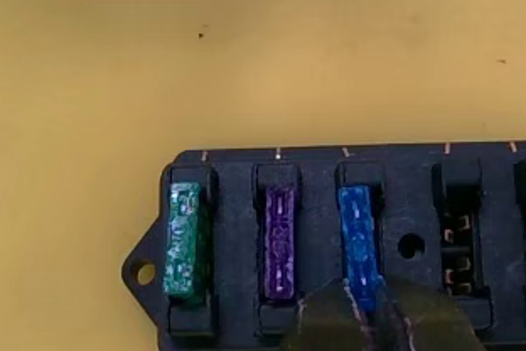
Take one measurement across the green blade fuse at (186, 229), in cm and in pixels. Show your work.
Physical span ≈ 2.4 cm
Endpoints: (186, 183), (186, 304)
Apparent span = 304 - 183 = 121 px
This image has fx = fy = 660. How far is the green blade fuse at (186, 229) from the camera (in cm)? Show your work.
Depth = focal length * physical span / apparent span = 660 * 2.4 / 121 = 13.1 cm
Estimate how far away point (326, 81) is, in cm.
15.6
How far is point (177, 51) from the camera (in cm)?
15.6
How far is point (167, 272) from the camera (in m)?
0.13
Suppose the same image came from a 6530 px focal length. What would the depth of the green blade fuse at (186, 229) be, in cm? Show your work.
Depth = focal length * physical span / apparent span = 6530 * 2.4 / 121 = 129.5 cm
